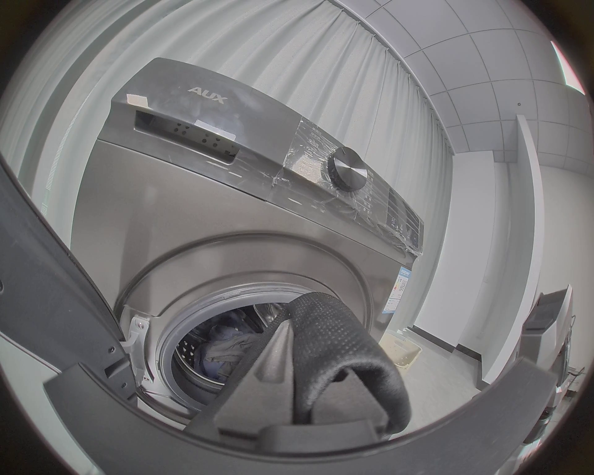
Question: Which one's further back, the spot at pixel column 330, row 213 or the spot at pixel column 310, row 178? Reply in plain English.
Answer: Of the spot at pixel column 330, row 213 and the spot at pixel column 310, row 178, the one farther from the camera is the spot at pixel column 330, row 213.

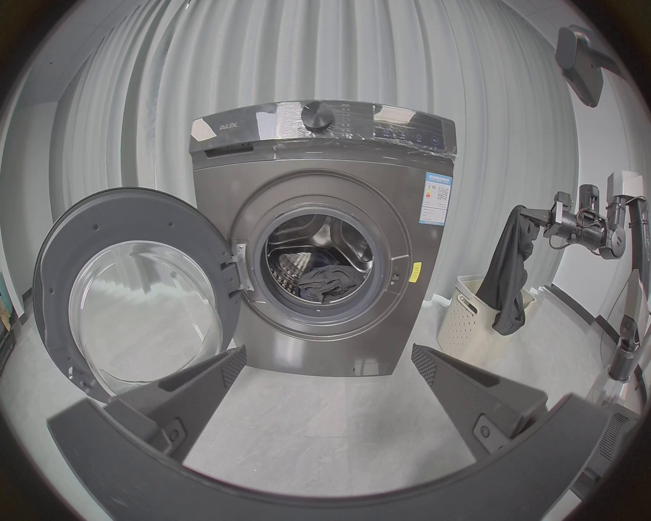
Question: Which one's further back, the spot at pixel column 416, row 206 or the spot at pixel column 313, row 374? Reply in plain English.
Answer: Of the spot at pixel column 416, row 206 and the spot at pixel column 313, row 374, the one farther from the camera is the spot at pixel column 313, row 374.

